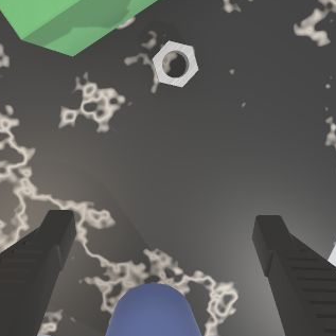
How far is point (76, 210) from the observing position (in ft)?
0.693

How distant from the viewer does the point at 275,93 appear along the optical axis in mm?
197

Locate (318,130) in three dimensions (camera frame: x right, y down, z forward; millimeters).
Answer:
(106, -27, 206)

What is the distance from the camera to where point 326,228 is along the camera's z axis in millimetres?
229

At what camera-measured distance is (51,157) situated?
7.83 inches

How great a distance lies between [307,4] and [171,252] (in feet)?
0.642

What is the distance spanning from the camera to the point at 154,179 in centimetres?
20.9

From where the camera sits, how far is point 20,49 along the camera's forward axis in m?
0.176

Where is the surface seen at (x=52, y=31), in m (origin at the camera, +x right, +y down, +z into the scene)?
(-0.049, -0.058, 0.115)

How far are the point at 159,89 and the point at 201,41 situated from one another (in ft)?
0.140

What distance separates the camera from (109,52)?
0.181m

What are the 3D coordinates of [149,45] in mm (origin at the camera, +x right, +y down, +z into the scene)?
(-12, -81, 181)

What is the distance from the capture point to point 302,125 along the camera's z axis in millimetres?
205

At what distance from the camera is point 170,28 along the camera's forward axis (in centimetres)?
17.9
